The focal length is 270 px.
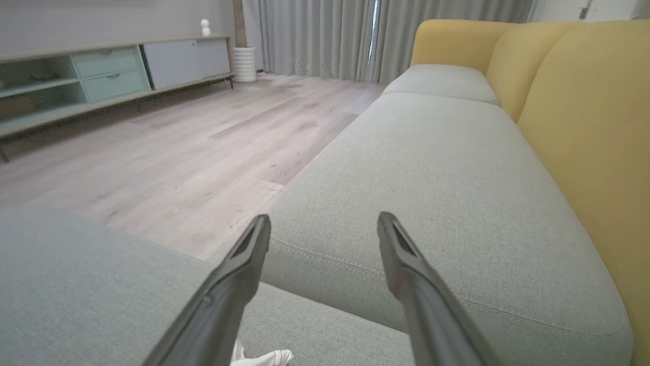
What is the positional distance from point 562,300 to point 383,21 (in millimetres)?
3256

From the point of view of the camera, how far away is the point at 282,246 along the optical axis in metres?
0.41

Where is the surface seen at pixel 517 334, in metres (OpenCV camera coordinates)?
(0.234, 0.184, 0.307)

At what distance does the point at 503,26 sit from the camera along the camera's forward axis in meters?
1.96

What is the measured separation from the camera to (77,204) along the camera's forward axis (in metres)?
1.02

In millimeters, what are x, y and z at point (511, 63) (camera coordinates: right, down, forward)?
(938, -599, 1367)

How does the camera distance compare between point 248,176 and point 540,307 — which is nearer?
point 540,307

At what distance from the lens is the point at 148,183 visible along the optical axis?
117.5 centimetres

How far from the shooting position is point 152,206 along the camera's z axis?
41.13 inches

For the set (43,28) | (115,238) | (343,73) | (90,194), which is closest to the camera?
(115,238)

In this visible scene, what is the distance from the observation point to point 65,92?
65.48 inches

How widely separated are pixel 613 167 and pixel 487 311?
0.40 metres

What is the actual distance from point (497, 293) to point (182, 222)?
38.83 inches

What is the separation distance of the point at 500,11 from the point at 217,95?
2.78 metres

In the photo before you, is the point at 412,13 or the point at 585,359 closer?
the point at 585,359

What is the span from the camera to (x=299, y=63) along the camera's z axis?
3488 millimetres

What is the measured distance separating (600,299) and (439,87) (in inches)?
47.43

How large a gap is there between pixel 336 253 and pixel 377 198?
133 millimetres

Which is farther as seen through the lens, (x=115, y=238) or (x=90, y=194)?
(x=90, y=194)

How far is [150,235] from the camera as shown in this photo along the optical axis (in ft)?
2.90

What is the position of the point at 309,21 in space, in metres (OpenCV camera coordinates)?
(-0.185, -1.900, 3.232)

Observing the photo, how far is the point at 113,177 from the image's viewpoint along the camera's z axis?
1.21 metres

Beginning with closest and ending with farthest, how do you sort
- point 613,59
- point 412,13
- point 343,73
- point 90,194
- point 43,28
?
point 613,59, point 90,194, point 43,28, point 412,13, point 343,73
